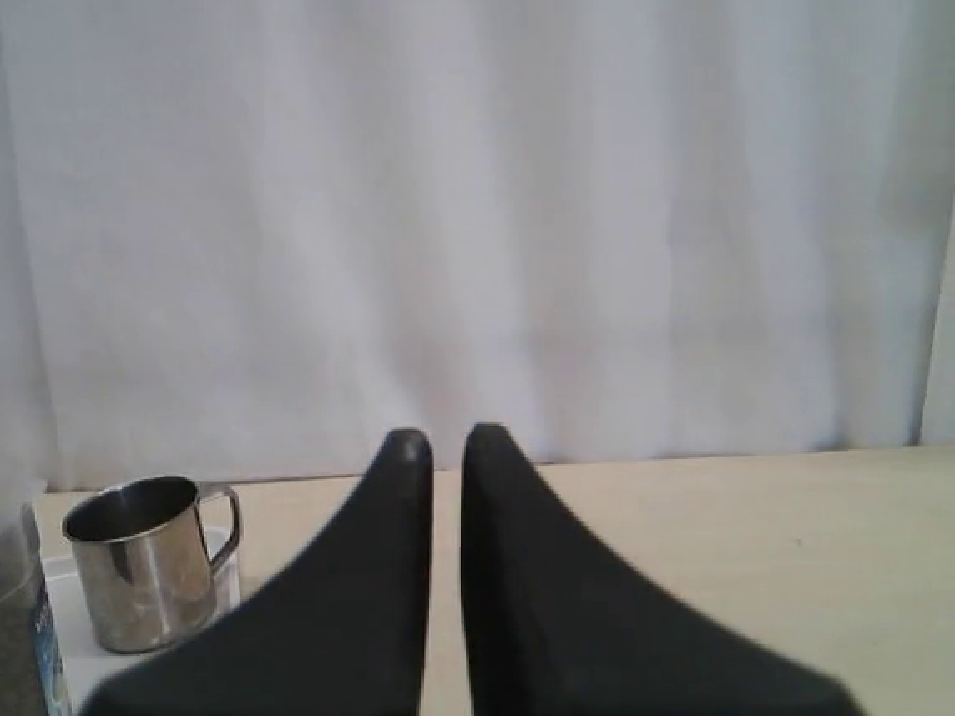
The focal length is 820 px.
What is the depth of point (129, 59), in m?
0.696
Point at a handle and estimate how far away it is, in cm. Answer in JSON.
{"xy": [237, 526], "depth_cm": 63.0}
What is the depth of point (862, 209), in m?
0.705
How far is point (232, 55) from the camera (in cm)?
69.1
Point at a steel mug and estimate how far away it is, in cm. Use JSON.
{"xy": [137, 538], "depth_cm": 52.1}
